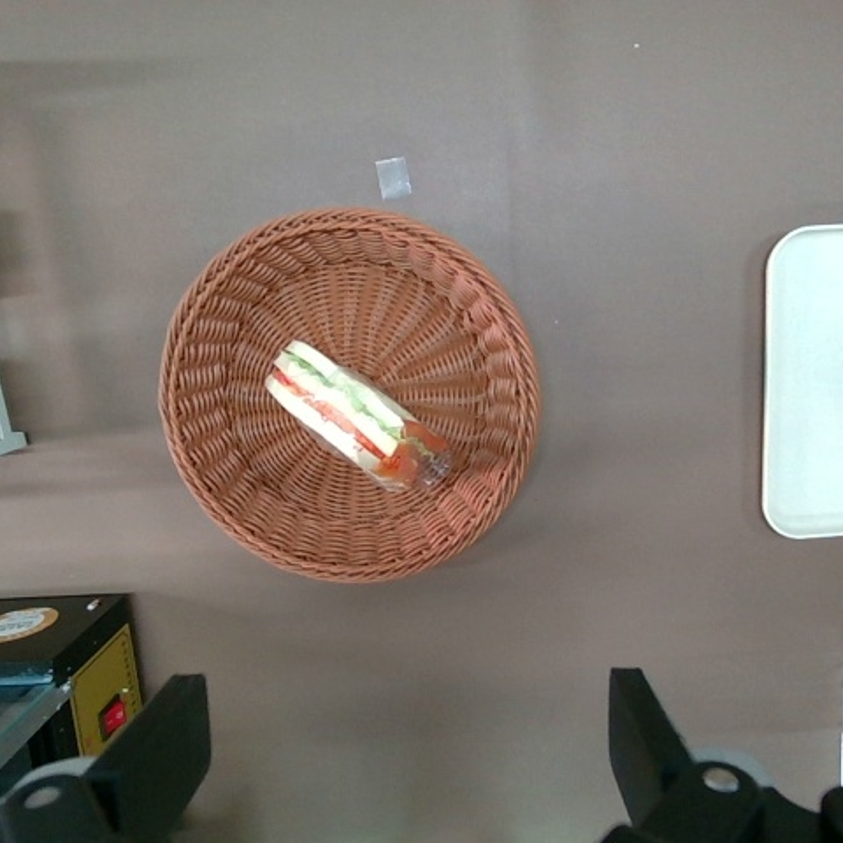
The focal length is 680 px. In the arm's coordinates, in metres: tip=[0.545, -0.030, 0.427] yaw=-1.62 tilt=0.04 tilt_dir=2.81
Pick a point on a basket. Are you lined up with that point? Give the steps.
Basket: at (366, 285)
Spot straight below the gripper: (442, 394)
Error right in the picture: about -0.061 m
Error up in the picture: about 0.091 m
Picture right, in the arm's axes = (cos(yaw), sin(yaw)) = (cos(-1.62), sin(-1.62)) = (-0.049, -0.999)
Picture up, in the arm's axes = (-sin(yaw), cos(yaw)) = (0.999, -0.049)
Move = error right * picture right + error up * picture up = -0.061 * (-0.049, -0.999) + 0.091 * (0.999, -0.049) = (0.094, 0.056) m
Target = tip + move = (0.545, -0.030) + (0.094, 0.056) = (0.639, 0.026) m
Length of the move = sqrt(0.094^2 + 0.056^2) = 0.109 m
Lined up (within 0.02 m)? 0.109 >= 0.02, so no
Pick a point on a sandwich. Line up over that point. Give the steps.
Sandwich: at (327, 396)
Spot straight below the gripper: (442, 394)
Error right in the picture: about -0.082 m
Error up in the picture: about 0.011 m
Picture right, in the arm's axes = (cos(yaw), sin(yaw)) = (cos(-1.62), sin(-1.62)) = (-0.049, -0.999)
Picture up, in the arm's axes = (-sin(yaw), cos(yaw)) = (0.999, -0.049)
Move = error right * picture right + error up * picture up = -0.082 * (-0.049, -0.999) + 0.011 * (0.999, -0.049) = (0.015, 0.081) m
Target = tip + move = (0.545, -0.030) + (0.015, 0.081) = (0.560, 0.051) m
Length of the move = sqrt(0.015^2 + 0.081^2) = 0.082 m
Lined up to begin with (within 0.02 m)? 0.082 >= 0.02, so no
